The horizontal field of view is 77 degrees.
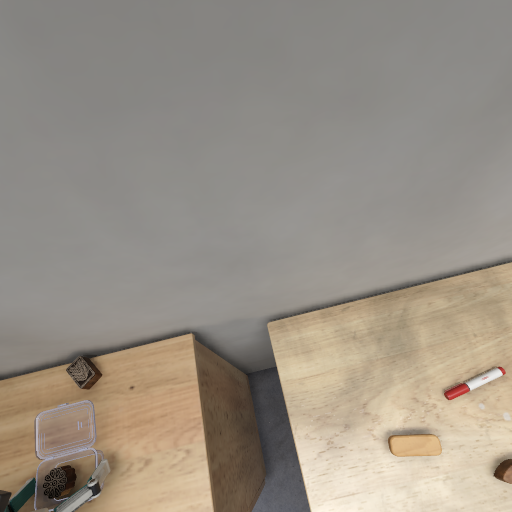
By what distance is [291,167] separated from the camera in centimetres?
33.0

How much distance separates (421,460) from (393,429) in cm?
7.0

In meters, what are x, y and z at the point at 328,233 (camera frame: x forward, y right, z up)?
(0.474, 0.108, 0.033)

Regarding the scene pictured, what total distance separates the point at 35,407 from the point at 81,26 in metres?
0.800

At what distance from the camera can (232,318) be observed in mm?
740

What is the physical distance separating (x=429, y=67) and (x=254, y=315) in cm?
59.5

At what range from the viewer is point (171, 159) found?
11.29 inches

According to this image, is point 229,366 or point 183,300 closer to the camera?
point 183,300

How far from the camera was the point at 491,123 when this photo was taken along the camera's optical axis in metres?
0.336

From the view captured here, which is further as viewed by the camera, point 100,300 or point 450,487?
point 450,487

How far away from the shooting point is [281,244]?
1.551ft

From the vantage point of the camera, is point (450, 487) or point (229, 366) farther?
point (229, 366)

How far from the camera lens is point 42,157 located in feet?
0.842

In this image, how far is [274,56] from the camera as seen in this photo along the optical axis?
22.5cm

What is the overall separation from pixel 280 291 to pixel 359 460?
0.379 metres

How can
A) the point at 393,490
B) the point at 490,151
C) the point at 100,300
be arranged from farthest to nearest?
the point at 393,490
the point at 100,300
the point at 490,151

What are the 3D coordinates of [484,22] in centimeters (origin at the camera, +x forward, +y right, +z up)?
(23.6, 16.9, 17.3)

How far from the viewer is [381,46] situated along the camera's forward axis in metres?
0.235

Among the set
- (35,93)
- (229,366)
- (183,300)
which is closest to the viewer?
(35,93)

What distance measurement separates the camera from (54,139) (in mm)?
245

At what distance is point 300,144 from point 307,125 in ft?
0.071

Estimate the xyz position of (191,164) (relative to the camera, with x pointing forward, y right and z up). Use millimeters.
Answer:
(297, -60, 85)

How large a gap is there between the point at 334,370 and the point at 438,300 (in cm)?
30.5
